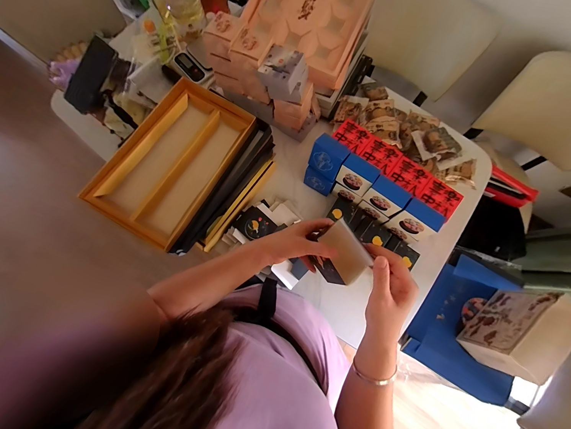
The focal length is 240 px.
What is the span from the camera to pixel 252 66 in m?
0.573

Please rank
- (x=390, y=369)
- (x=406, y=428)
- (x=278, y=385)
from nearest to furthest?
(x=278, y=385) → (x=390, y=369) → (x=406, y=428)

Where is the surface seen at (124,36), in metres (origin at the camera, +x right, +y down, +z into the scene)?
(-0.606, -0.666, 0.902)

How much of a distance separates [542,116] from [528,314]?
84.9 centimetres

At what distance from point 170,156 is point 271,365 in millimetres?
564

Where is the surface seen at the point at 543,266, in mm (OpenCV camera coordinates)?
(1211, 243, 1127)

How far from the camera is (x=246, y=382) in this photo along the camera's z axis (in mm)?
252

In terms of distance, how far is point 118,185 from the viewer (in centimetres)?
57.0

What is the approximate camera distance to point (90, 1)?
3.732ft

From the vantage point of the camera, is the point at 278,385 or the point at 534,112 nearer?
the point at 278,385

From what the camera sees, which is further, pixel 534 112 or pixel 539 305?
pixel 534 112

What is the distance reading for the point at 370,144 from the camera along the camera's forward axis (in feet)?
2.008

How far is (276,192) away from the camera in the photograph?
75.3 cm

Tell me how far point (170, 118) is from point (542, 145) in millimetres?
1449

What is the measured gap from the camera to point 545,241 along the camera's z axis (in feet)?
3.713

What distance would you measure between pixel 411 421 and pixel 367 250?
138.3 cm

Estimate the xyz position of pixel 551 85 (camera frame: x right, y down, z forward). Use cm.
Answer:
(106.8, -51.7, 96.5)

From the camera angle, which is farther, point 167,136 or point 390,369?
point 167,136

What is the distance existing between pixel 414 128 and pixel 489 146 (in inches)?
24.02

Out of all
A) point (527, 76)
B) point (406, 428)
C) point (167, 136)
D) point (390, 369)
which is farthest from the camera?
point (406, 428)

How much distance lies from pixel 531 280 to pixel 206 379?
159.7 cm

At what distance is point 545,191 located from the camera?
1.204 metres

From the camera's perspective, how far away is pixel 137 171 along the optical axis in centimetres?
59.1
